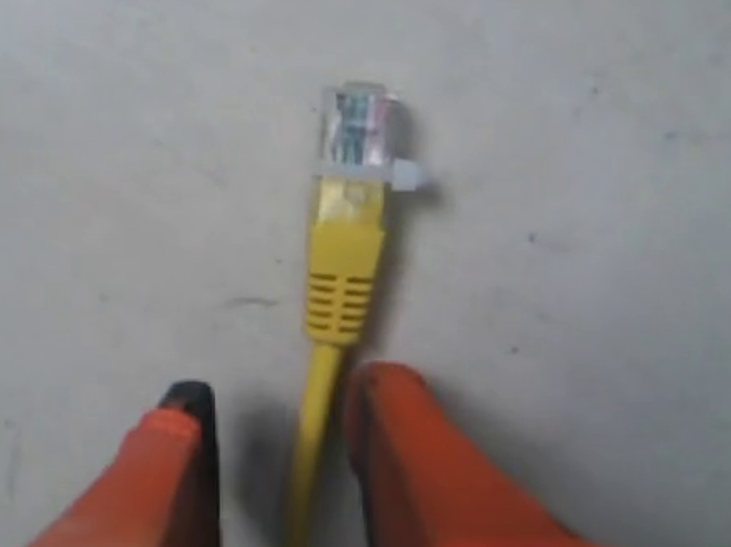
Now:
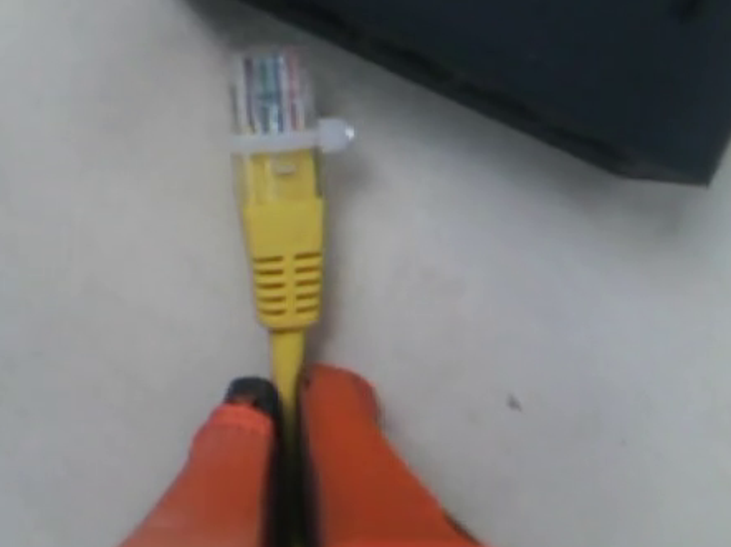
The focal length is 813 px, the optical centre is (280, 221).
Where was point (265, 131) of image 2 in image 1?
moved
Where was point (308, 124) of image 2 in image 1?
moved
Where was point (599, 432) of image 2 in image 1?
out of view
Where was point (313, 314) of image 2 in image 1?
moved
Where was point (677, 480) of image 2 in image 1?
out of view
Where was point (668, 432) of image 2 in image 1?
out of view
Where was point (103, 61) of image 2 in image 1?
out of view
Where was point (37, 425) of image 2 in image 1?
out of view
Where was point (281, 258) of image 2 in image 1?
moved
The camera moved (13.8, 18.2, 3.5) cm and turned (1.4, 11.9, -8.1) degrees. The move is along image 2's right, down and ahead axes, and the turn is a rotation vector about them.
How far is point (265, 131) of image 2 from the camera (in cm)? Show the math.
Match in image 1: it moved, so can't triangulate
Estimated depth ≈ 11.1 cm
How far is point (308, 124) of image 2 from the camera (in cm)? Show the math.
Match in image 1: it moved, so can't triangulate
Estimated depth ≈ 11.1 cm
